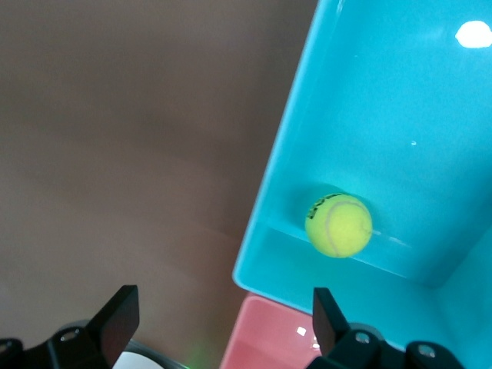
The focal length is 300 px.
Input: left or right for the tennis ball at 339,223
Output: right
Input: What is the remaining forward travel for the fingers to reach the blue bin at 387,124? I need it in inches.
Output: 4.9 in
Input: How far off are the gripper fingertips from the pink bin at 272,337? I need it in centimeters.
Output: 31.7 cm
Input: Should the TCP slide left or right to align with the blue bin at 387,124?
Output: right
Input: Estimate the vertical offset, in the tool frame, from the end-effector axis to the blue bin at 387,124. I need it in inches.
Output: up 4.0 in
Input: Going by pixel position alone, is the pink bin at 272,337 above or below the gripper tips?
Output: below
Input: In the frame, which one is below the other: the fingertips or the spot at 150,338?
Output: the spot at 150,338
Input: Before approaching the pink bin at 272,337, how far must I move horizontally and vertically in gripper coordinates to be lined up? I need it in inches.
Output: right 1.9 in, down 7.6 in
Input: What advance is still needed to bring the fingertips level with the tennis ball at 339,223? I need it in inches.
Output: 3.9 in
